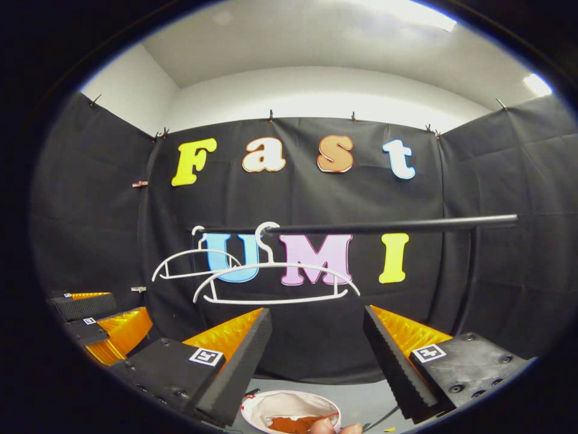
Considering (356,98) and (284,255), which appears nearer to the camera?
(284,255)

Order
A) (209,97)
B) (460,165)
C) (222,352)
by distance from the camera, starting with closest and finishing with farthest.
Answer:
1. (222,352)
2. (460,165)
3. (209,97)

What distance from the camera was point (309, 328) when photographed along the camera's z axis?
839 mm

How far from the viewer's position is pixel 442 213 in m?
0.885

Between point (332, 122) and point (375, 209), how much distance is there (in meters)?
0.653

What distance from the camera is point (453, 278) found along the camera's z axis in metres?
0.756

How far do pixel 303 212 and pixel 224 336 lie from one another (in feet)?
2.797

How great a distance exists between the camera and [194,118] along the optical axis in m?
1.139

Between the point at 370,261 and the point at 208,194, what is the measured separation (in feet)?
3.038

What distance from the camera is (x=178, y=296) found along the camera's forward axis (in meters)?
0.886

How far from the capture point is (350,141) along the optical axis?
0.982m

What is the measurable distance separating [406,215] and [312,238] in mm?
528

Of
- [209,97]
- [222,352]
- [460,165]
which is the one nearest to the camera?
[222,352]

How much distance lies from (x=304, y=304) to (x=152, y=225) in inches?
39.53

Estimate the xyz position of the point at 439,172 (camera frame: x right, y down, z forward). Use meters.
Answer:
(0.952, -0.342, 0.925)

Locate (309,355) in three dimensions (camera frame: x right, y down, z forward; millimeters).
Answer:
(80, 881, 817)

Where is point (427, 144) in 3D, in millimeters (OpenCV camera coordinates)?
(903, -564, 954)

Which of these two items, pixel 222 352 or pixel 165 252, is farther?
pixel 165 252

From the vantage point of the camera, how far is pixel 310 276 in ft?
2.854

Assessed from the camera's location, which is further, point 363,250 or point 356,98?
point 356,98

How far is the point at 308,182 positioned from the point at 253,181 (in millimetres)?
284

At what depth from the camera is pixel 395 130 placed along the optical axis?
99.1 cm

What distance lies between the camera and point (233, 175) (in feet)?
3.199
